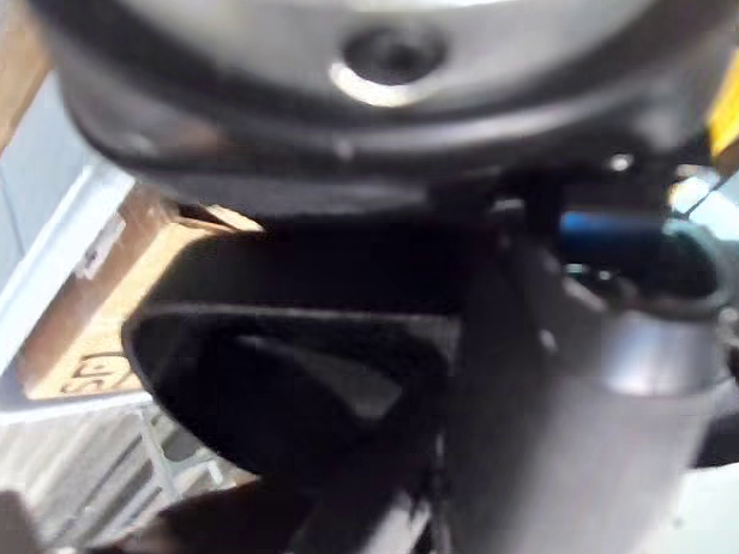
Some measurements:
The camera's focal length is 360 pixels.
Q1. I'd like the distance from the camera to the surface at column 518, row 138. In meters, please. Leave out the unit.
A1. 0.044

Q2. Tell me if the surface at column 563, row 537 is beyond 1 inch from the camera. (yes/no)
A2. Yes.

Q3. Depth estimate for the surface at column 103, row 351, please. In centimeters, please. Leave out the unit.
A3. 40.4

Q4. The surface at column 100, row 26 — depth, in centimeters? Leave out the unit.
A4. 4.1

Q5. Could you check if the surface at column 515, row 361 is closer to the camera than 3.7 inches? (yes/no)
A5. Yes.

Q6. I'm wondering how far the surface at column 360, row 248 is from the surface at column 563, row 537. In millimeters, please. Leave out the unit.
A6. 63

